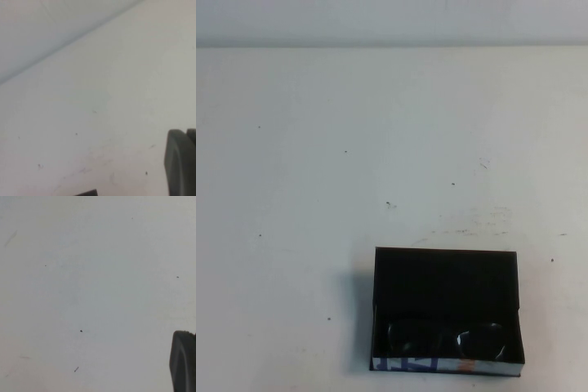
**Which is at less depth: point (x=152, y=185) or point (x=73, y=7)? Return JSON.**
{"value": "point (x=152, y=185)"}

**Find which of point (x=144, y=73) and point (x=179, y=152) lies farther from the camera. Return JSON.**
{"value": "point (x=144, y=73)"}

**Which of point (x=37, y=21) and point (x=97, y=172) is the camera farther from? Return JSON.**
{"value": "point (x=37, y=21)"}

